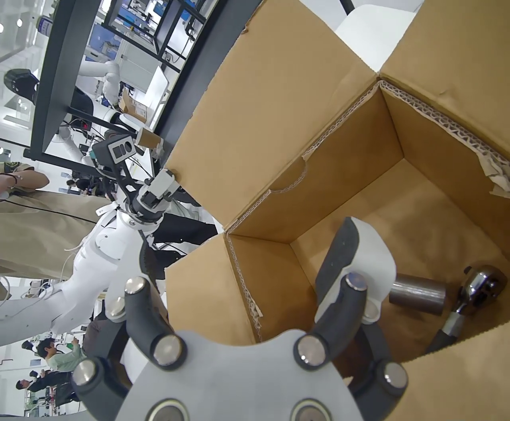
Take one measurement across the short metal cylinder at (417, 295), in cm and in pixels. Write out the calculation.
Real span ≈ 3.6 cm
Endpoints: (414, 309), (422, 277)
Apparent span = √((422 − 414)² + (309 − 277)²) = 33 px
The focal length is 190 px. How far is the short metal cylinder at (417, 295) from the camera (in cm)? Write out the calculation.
Distance = focal length × real span ÷ apparent span = 190 × 3.6 ÷ 33 = 20.7 cm
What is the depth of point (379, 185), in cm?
27.8
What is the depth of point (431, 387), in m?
0.096
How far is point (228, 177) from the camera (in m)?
0.239
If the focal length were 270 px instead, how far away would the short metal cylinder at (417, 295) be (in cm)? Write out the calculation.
Distance = focal length × real span ÷ apparent span = 270 × 3.6 ÷ 33 = 29.5 cm
